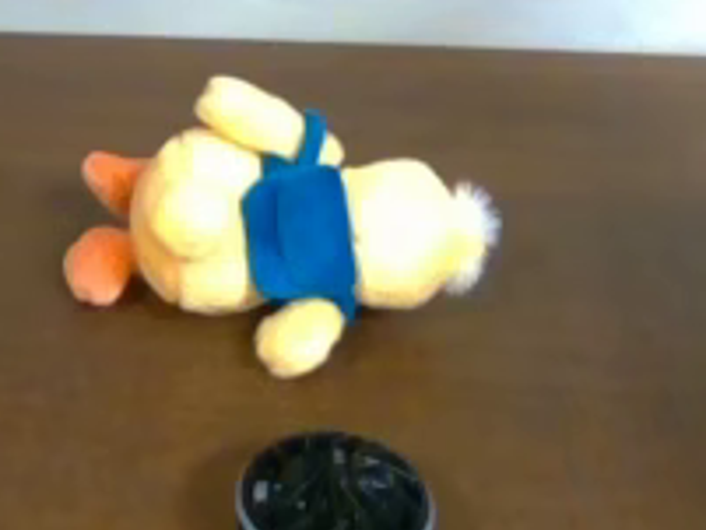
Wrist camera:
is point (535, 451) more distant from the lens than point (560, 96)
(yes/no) no
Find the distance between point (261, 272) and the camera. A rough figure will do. around 0.38 meters
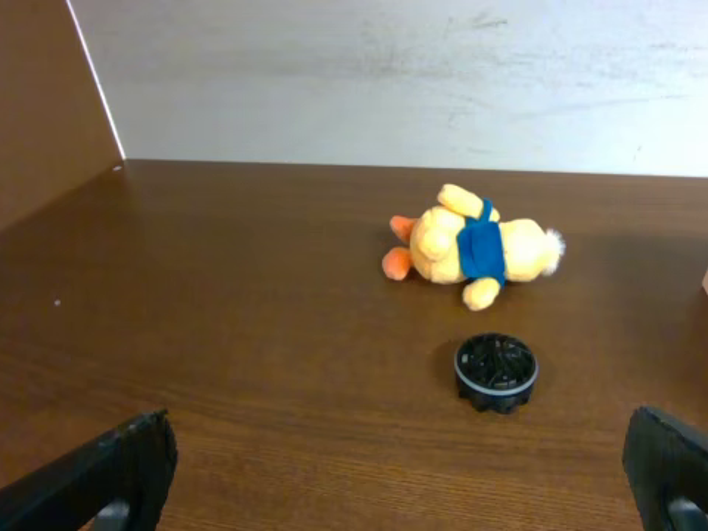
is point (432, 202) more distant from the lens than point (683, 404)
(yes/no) yes
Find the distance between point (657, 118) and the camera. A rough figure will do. around 0.50 meters
